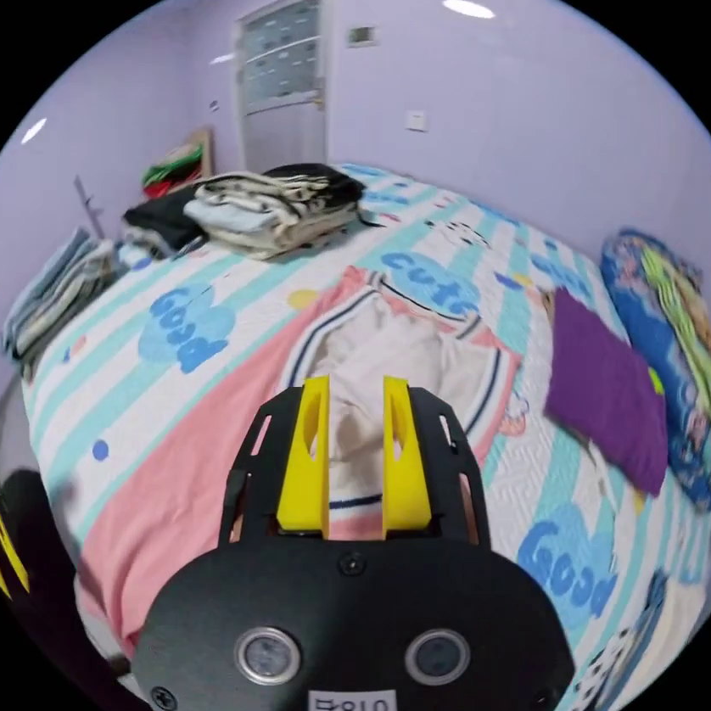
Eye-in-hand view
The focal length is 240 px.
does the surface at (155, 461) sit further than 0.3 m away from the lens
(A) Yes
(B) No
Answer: (B)
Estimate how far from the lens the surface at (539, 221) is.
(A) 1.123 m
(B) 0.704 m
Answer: (B)
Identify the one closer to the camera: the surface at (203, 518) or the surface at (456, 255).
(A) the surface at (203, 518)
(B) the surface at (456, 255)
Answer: (A)
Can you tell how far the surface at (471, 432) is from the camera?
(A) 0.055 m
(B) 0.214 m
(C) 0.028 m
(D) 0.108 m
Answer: (B)
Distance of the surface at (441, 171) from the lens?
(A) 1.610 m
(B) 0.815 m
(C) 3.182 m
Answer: (B)
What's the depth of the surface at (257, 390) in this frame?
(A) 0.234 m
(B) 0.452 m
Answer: (A)
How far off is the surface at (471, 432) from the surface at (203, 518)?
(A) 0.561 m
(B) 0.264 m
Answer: (B)
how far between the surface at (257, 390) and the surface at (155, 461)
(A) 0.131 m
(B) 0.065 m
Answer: (A)
